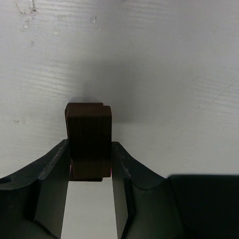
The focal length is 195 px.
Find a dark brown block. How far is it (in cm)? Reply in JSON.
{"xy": [89, 131], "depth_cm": 13.2}
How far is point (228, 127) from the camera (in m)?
0.167
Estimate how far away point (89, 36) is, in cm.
13.3
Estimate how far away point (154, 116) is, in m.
0.164
